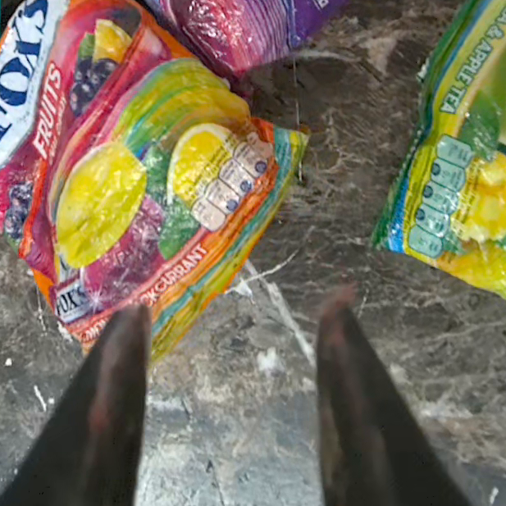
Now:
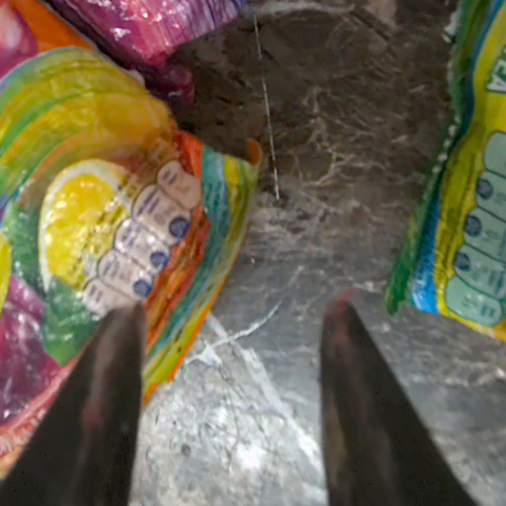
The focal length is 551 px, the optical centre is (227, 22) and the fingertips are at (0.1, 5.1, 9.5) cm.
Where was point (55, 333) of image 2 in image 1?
[168, 234]
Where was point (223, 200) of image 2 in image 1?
[287, 154]
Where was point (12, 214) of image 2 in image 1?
[152, 154]
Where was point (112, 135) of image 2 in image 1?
[221, 111]
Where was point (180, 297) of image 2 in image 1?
[251, 217]
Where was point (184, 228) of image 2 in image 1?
[264, 168]
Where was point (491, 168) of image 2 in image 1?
[440, 156]
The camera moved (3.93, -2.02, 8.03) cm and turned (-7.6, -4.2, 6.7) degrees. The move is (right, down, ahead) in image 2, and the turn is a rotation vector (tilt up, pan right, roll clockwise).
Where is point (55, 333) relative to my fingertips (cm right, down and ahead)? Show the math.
In image 1: (168, 234)
Lens distortion: small
Corrected for the turn = (168, 234) rotated by (7.6, 4.2, -6.7) degrees = (230, 156)
Shift in y = 156 - 333 = -177 px
Pixels from centre = 156 - 22 = 134 px
Depth = (focal length · move down - pixels from centre · move ahead) / shift = (551 · (-2.02) - 134 · 8.03) / (-177) = (-1113.02 - 1076.02) / (-177) = -2189.04 / (-177) = 12.4 cm
Right of the camera ≈ -3.9 cm
Down from the camera ≈ 6.5 cm
From the fingertips = (right, down, depth) - fingertips = (-3.9, 6.5, 12.4) - (0.1, 5.1, 9.5) = (-4.0, 1.4, 2.9) cm
Would the fingertips close on that exact spot? no
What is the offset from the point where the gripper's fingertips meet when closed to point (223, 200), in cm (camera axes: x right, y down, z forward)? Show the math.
In image 1: (287, 154)
Lens distortion: small
Corrected for the turn = (287, 154) rotated by (7.6, 4.2, -6.7) degrees = (337, 70)
Shift in y = 70 - 200 = -130 px
Pixels from centre = 70 - 22 = 48 px
Depth = (focal length · move down - pixels from centre · move ahead) / shift = (551 · (-2.02) - 48 · 8.03) / (-130) = (-1113.02 - 385.44) / (-130) = -1498.46 / (-130) = 11.5 cm
Right of the camera ≈ -0.1 cm
Down from the camera ≈ 3.5 cm
From the fingertips = (right, down, depth) - fingertips = (-0.1, 3.5, 11.5) - (0.1, 5.1, 9.5) = (-0.2, -1.6, 2.0) cm
Would the fingertips close on that exact spot? no
